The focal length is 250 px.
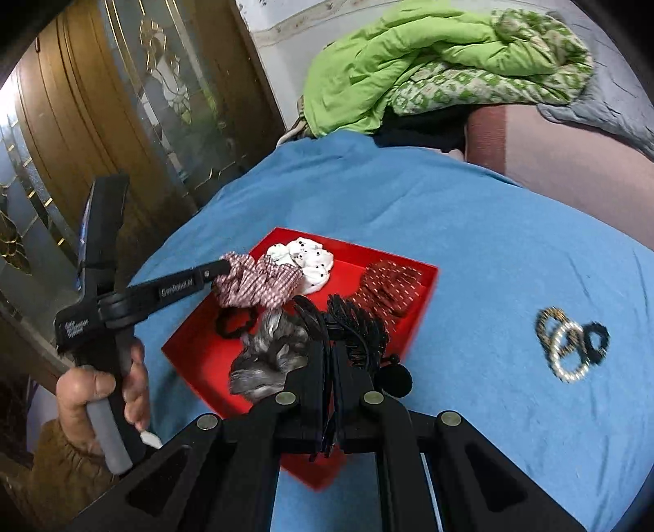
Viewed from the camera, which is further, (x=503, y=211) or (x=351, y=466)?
(x=503, y=211)

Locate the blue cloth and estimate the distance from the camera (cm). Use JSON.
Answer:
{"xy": [450, 229], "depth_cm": 32.7}

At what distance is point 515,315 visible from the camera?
21.5cm

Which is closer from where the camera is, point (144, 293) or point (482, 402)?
point (144, 293)

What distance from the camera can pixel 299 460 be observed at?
0.580 ft

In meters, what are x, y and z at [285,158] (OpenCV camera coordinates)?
(-0.104, -0.345, 0.633)

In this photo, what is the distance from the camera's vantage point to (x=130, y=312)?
115mm

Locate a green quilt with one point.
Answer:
(429, 61)

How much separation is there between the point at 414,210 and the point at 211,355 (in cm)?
35.7

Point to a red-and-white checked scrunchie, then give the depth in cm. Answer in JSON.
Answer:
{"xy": [254, 282], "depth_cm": 24.2}

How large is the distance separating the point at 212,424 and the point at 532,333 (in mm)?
288

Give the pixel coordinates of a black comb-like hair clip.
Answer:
(360,327)

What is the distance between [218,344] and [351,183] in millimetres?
379

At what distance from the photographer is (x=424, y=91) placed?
0.420 metres

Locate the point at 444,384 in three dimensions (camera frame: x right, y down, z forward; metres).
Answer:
(0.111, 0.093, 0.196)

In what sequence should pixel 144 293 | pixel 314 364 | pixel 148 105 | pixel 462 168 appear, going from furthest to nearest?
1. pixel 148 105
2. pixel 462 168
3. pixel 144 293
4. pixel 314 364

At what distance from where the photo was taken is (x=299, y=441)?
66 mm

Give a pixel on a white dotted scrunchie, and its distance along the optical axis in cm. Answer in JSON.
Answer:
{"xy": [307, 258], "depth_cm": 30.6}

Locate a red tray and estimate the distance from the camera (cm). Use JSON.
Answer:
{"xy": [192, 348], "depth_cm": 28.1}

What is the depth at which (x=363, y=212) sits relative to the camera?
39.5 centimetres

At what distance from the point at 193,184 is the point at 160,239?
253 mm

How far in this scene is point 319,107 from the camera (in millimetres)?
611

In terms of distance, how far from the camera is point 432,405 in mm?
186
